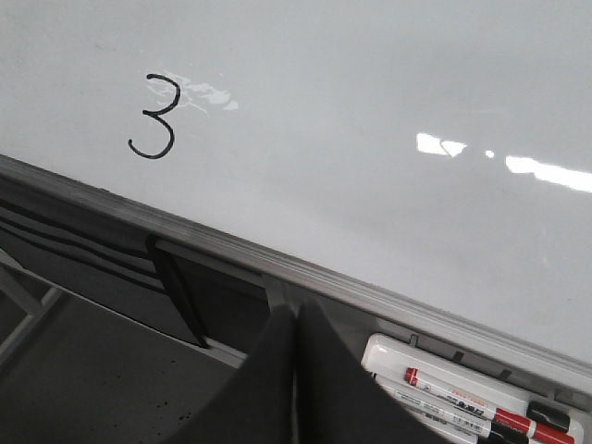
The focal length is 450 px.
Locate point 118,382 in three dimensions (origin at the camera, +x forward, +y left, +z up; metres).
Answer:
(1.136, 0.450, -0.423)

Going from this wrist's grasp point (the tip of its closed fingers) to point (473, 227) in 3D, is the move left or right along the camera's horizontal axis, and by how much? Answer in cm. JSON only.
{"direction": "right", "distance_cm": 10.5}

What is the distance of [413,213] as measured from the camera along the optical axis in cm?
29.0

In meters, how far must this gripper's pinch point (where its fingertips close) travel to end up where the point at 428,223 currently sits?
0.191

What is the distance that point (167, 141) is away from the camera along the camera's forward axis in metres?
0.348

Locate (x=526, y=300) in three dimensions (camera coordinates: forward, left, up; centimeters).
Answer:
(27.6, -13.7, -5.3)

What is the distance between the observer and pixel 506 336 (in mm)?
286

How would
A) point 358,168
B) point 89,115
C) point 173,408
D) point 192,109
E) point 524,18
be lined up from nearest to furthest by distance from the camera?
1. point 524,18
2. point 358,168
3. point 192,109
4. point 89,115
5. point 173,408

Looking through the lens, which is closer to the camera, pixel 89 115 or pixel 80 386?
pixel 89 115

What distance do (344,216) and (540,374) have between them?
153mm

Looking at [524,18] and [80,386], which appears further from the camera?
[80,386]

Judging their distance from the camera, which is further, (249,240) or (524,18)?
(249,240)

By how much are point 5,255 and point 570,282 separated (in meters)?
0.873

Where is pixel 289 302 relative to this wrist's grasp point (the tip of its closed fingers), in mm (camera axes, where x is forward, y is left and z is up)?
(314, 11, -54)

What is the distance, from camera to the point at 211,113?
0.329 m

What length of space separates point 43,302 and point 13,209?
74.4cm

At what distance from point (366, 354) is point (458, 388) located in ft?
0.279

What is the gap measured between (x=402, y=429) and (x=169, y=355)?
1206mm

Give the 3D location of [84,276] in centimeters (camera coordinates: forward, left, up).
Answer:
(66.6, 31.4, -9.3)

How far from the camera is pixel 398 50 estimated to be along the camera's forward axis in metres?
0.272

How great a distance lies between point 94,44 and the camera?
0.353 metres

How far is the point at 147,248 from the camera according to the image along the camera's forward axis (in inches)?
19.47

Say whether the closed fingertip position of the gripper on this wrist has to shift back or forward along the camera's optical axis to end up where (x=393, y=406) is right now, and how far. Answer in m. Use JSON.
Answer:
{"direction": "back", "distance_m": 0.047}

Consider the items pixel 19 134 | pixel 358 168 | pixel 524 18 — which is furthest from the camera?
pixel 19 134

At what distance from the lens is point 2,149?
413 millimetres

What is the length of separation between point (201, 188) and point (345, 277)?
0.420 feet

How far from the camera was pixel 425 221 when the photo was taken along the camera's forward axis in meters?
0.288
